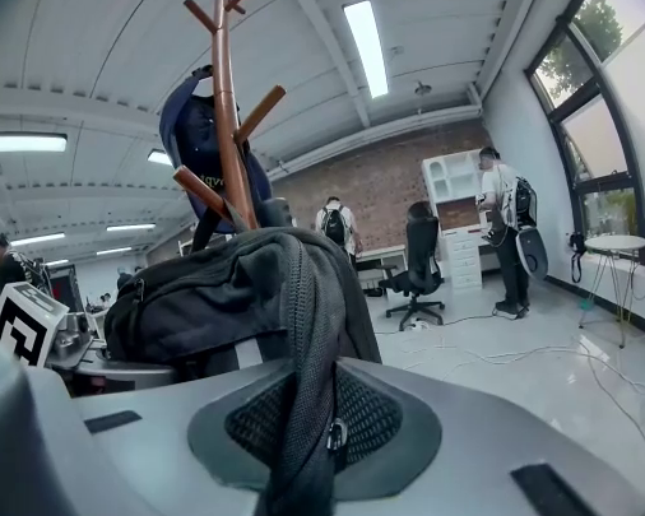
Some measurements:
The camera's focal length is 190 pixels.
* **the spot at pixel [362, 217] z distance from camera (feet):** 10.4
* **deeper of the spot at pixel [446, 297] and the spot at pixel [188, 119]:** spot at pixel [446, 297]
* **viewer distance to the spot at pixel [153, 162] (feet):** 7.4
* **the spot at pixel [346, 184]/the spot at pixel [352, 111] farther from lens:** spot at pixel [346, 184]
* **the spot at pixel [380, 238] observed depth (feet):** 10.2
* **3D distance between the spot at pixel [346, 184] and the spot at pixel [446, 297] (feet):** 7.8
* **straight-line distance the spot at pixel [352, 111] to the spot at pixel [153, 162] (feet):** 10.3
